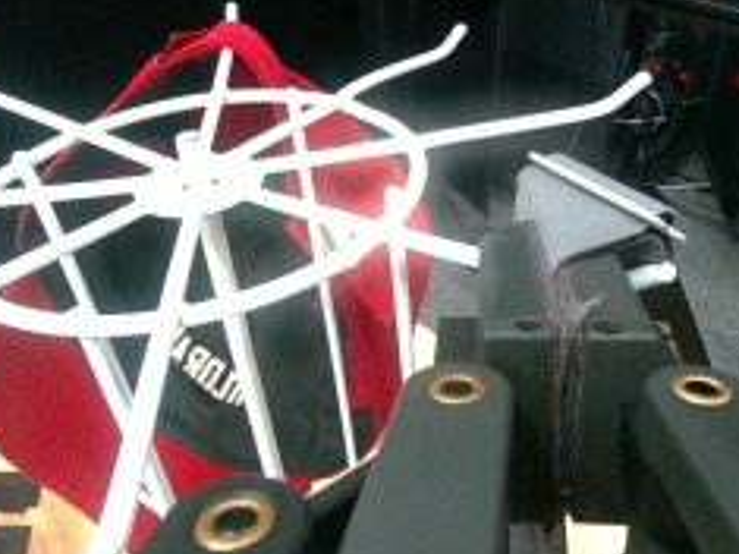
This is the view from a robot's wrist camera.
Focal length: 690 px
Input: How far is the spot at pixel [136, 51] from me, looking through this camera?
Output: 4.1ft
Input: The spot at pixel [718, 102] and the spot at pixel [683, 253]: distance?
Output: 1.5ft
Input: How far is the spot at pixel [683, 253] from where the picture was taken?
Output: 5.6ft
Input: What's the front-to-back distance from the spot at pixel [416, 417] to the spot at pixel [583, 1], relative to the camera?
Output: 4.4ft
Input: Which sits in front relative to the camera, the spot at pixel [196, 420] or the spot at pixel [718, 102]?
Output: The spot at pixel [196, 420]
